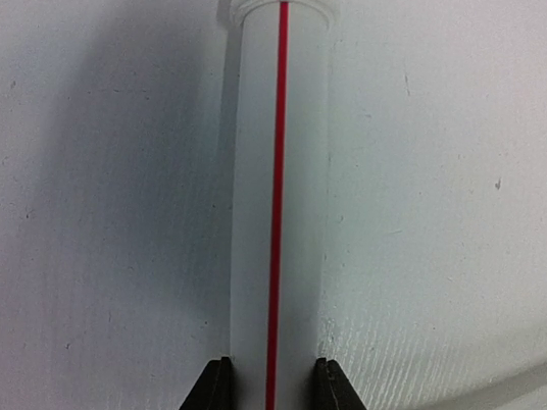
Relative to the camera, point (195, 35) sits at a depth of 11 cm.
Point (57, 267) lies at roughly 10 cm from the camera.
Seen from the camera, point (331, 23) lies at a depth of 12 cm.
Depth comparison of point (293, 155) and point (388, 30): the farther is point (388, 30).
In this image, the depth of point (515, 17) is roughly 14 cm.
Point (531, 375) lies at roughly 14 cm from the camera.
